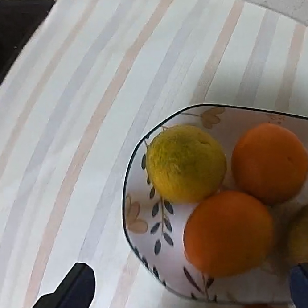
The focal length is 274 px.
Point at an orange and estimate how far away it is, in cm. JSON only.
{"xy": [228, 234], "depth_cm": 16.8}
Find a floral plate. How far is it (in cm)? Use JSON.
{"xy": [140, 225], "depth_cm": 20.7}
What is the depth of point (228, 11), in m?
0.270
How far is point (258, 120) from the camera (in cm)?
22.3
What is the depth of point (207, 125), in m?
0.226
